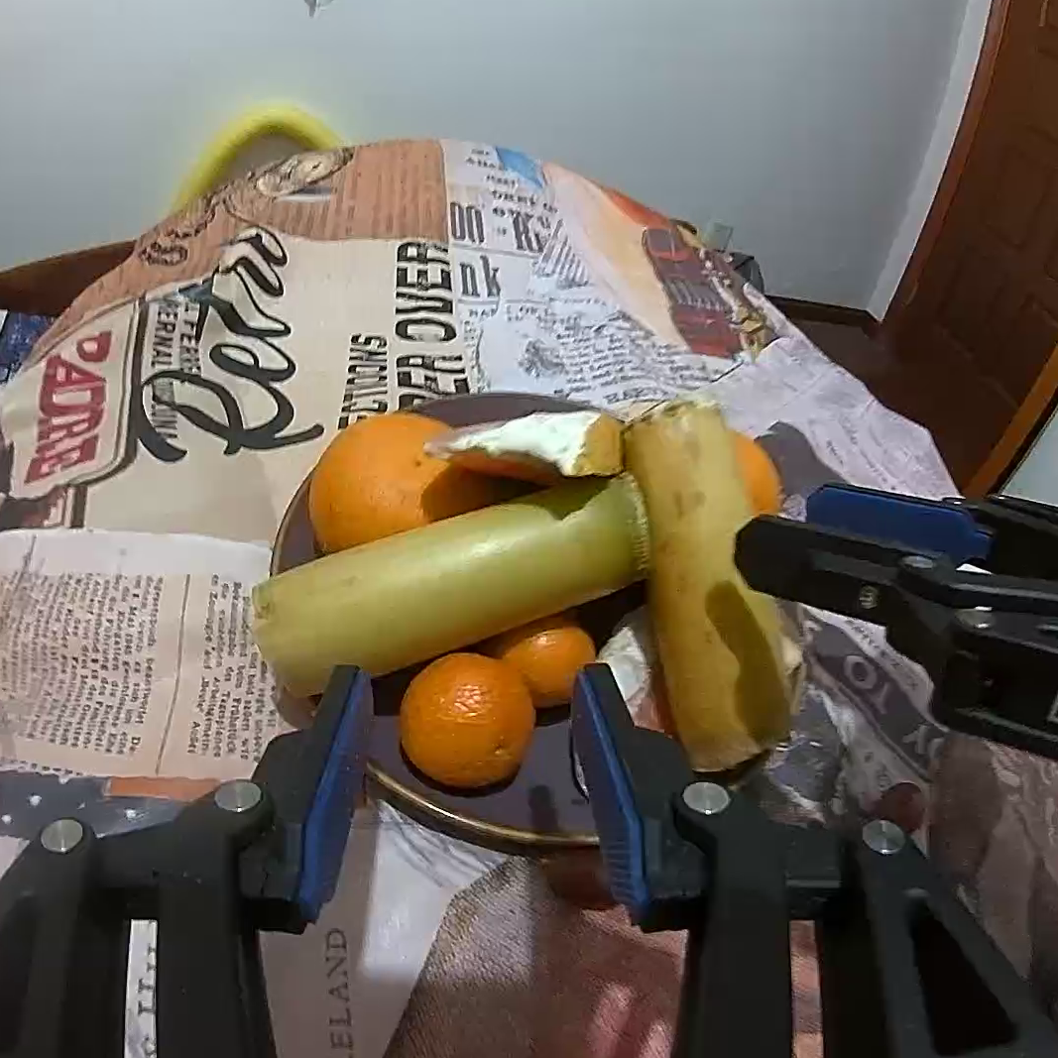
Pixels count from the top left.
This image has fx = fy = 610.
### Planning a pinch grasp on the small orange near column 465, row 722: how wide is it?
A) 71 mm B) 35 mm C) 142 mm
B)

### Looking at this photo, what's the depth of the newspaper-print cloth near column 14, row 677?
A) 814 mm B) 467 mm C) 269 mm D) 154 mm
D)

